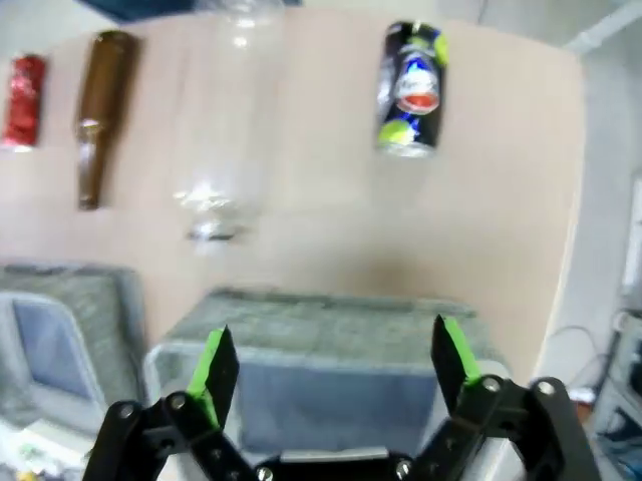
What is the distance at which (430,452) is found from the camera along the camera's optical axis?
0.073 m

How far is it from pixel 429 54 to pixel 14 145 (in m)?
0.518

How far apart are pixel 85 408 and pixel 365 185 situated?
0.463m

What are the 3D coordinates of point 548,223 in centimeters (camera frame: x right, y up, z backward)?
(21.4, 2.3, -30.0)

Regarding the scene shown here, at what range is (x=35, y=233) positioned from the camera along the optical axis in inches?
14.69

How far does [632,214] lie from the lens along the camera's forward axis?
1.056 metres

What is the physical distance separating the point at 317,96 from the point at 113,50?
0.727 feet

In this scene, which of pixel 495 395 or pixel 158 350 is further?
pixel 158 350

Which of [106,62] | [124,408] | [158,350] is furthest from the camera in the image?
[106,62]

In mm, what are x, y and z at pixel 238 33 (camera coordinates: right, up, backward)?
(-81, 208, -306)

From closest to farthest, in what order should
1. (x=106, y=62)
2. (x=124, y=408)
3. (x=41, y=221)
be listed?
(x=124, y=408) → (x=106, y=62) → (x=41, y=221)

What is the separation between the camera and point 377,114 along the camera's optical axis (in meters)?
0.305

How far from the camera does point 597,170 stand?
105.1cm

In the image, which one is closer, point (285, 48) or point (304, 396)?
point (285, 48)

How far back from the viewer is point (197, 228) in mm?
335

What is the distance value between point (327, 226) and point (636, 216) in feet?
4.693

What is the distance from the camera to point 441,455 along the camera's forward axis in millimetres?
71

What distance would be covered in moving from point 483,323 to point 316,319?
15.8 centimetres

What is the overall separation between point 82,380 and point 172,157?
0.321 m

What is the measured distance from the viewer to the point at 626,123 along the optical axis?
0.999 m

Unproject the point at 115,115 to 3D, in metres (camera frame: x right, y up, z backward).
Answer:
(-0.220, 0.142, -0.330)

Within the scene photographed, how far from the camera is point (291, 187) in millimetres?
325

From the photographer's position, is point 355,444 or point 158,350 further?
point 355,444
